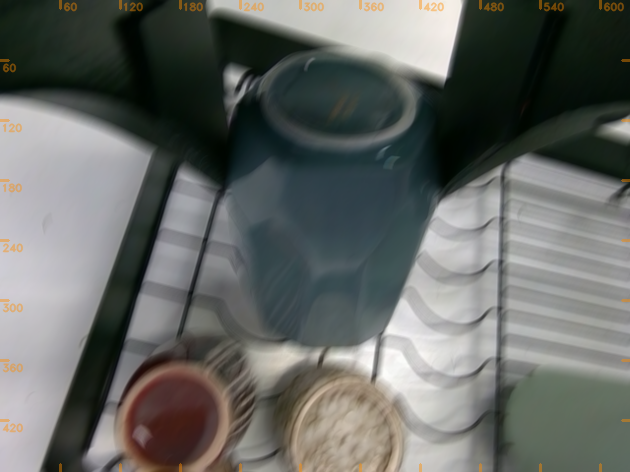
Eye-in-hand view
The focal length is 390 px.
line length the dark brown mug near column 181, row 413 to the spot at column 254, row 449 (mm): 121
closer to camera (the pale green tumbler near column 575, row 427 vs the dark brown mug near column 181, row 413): dark brown mug
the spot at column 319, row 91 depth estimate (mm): 114
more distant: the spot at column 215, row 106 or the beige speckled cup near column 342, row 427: beige speckled cup near column 342, row 427
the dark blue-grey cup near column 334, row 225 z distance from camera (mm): 114
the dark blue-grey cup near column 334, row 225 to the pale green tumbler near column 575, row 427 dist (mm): 188
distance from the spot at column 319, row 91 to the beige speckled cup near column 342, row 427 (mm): 166
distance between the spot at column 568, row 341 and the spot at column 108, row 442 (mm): 328
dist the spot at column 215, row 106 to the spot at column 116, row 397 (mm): 208
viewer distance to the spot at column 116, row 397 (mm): 238
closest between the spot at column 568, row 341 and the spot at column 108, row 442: spot at column 108, row 442
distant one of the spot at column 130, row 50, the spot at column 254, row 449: spot at column 254, row 449
